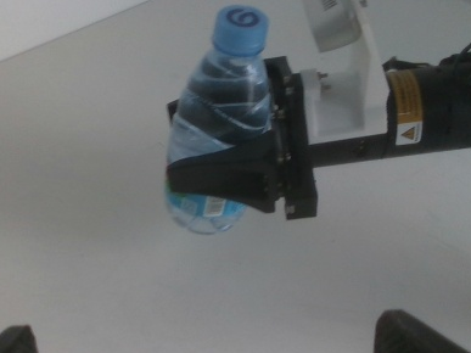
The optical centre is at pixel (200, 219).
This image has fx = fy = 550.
<question>hey, could you tell me where the bottle is compared to the gripper's fingertips? i'd like x, y, z in m, with the camera's axes being x right, y down, z forward.</question>
<answer>(0.010, -0.093, 0.213)</answer>
